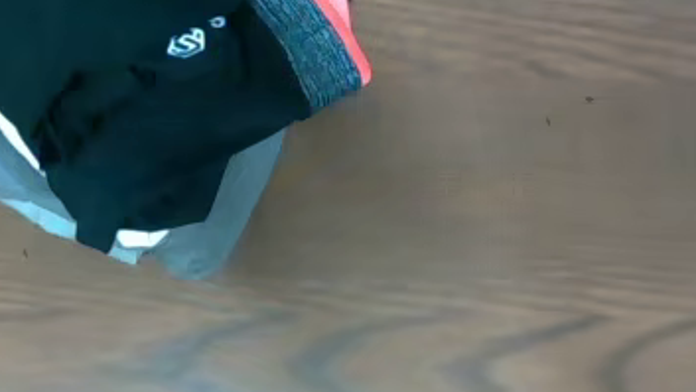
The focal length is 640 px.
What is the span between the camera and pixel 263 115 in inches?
13.95

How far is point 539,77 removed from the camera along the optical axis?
1.657 feet

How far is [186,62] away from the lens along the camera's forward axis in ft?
1.040

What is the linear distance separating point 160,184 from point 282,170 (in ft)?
0.430

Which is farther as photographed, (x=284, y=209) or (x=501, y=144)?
(x=501, y=144)

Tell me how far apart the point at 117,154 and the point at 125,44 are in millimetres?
55

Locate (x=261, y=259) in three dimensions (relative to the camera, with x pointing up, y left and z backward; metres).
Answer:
(-0.043, 0.060, -0.433)

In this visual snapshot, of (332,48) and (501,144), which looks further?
(501,144)

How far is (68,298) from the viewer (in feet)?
1.330

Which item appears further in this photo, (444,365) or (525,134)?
(525,134)

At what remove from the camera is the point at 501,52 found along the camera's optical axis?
50.7 cm

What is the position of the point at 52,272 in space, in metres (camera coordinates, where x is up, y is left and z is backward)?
(-0.051, 0.198, -0.409)

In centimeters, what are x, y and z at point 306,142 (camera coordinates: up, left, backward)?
(3.7, 3.1, -46.3)

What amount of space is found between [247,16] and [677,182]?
0.340 m

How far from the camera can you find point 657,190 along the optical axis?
49.1 centimetres

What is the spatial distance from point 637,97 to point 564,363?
0.693ft

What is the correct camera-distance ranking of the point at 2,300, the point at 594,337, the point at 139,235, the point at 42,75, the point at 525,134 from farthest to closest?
the point at 525,134 → the point at 594,337 → the point at 2,300 → the point at 139,235 → the point at 42,75

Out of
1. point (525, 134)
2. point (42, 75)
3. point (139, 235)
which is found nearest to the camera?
point (42, 75)

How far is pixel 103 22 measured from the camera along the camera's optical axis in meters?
0.302

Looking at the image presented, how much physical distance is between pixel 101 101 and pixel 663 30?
17.07 inches

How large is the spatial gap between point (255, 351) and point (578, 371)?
220mm

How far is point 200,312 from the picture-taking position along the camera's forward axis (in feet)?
1.364

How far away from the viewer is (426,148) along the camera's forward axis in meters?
0.474
